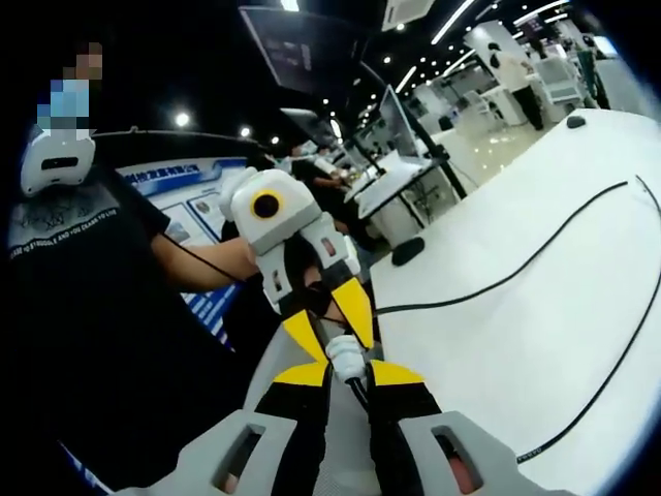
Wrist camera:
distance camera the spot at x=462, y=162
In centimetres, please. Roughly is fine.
173 cm
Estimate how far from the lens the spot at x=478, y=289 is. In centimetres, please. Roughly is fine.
31 cm
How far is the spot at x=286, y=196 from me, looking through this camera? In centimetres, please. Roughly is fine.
16 cm
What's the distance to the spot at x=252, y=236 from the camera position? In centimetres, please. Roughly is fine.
16 cm
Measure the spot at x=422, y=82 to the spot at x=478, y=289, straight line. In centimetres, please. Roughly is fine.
627 cm
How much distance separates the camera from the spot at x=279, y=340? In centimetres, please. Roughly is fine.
33 cm
